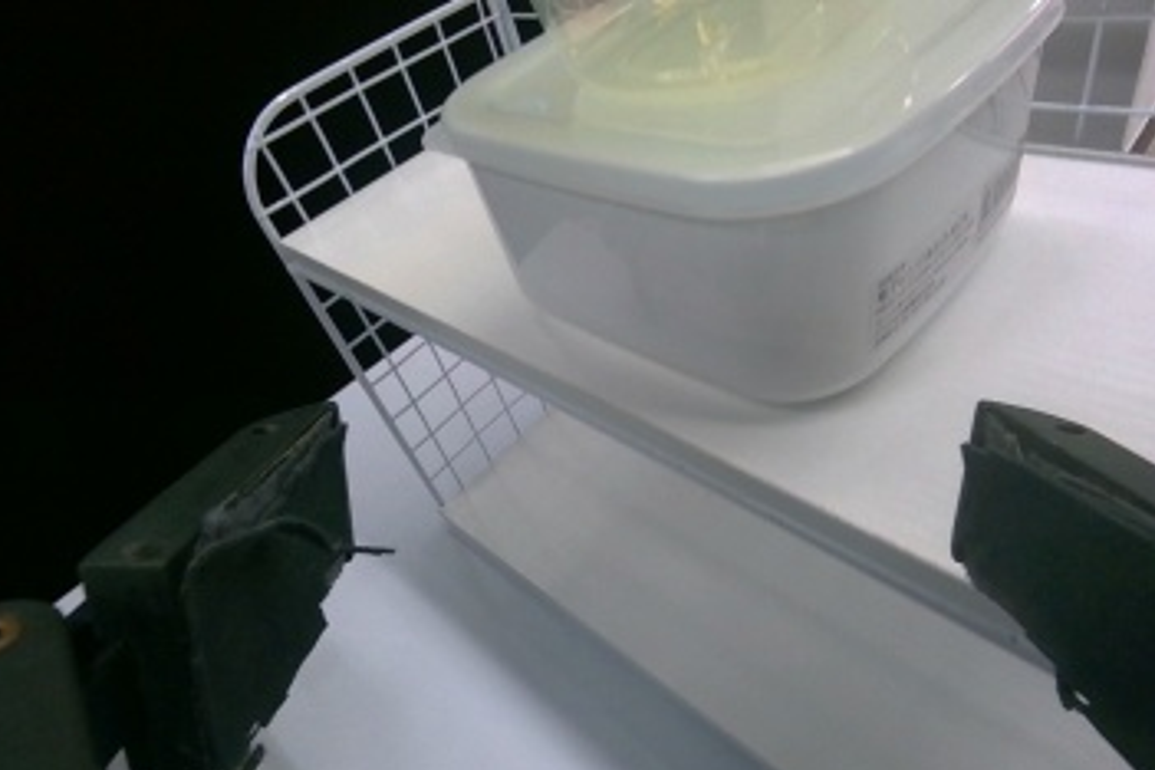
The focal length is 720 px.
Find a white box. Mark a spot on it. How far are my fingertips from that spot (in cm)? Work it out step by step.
Where the fingertips would meet: at (647, 436), depth ≈ 11.2 cm
White box: at (768, 215), depth ≈ 12.3 cm
Forward = object depth − fingertip depth = 12.3 − 11.2 = 1.1 cm
Right of the fingertips ≈ 2.2 cm
Down from the fingertips ≈ -3.7 cm
Straight-line distance = √(forward² + right² + down²) = √(1.1² + 2.2² + (-3.7)²) = 4.4 cm
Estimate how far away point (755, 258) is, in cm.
13.3
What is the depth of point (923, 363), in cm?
16.5
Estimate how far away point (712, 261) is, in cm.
13.9
